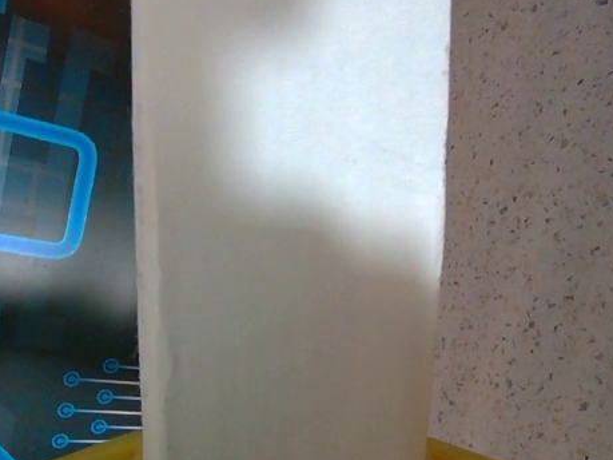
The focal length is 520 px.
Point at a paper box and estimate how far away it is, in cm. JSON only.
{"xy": [290, 218], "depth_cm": 6.5}
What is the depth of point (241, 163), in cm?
6.4
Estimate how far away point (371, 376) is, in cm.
6.8
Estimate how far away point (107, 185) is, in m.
0.544
